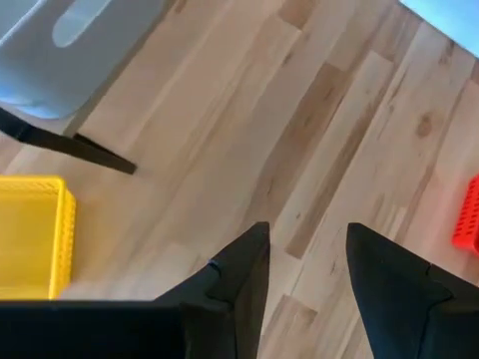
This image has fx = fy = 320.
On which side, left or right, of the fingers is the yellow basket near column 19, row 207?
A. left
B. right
A.
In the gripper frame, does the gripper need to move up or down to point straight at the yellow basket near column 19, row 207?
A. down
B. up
A.
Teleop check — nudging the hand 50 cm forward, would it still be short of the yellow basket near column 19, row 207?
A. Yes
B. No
B.
